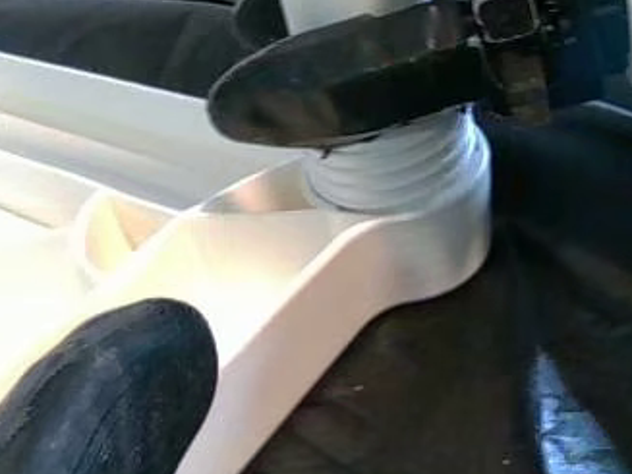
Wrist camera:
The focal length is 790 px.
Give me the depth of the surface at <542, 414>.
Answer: The depth is 6.6 in.
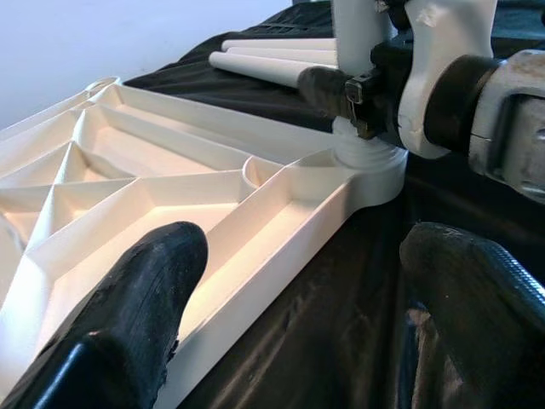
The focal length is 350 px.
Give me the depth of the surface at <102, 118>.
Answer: The depth is 18.4 in.
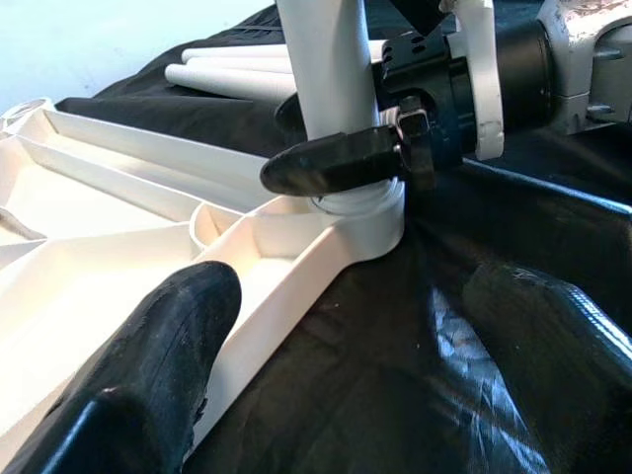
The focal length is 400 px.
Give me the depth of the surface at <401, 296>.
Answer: The depth is 7.2 in.
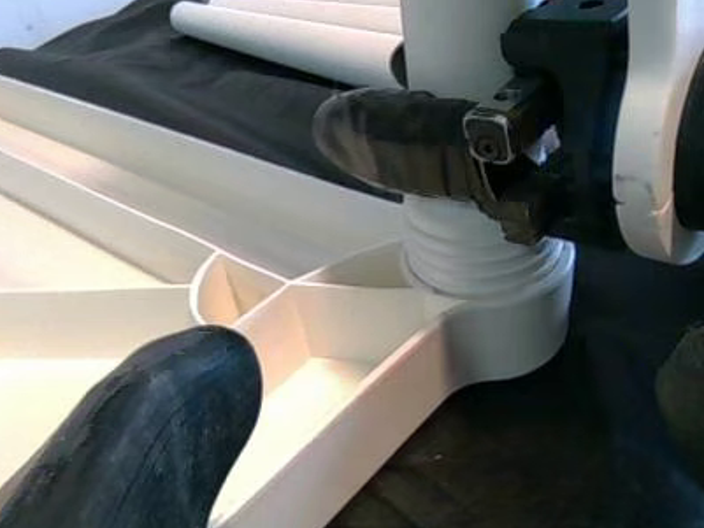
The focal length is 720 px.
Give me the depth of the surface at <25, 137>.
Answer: The depth is 17.8 in.
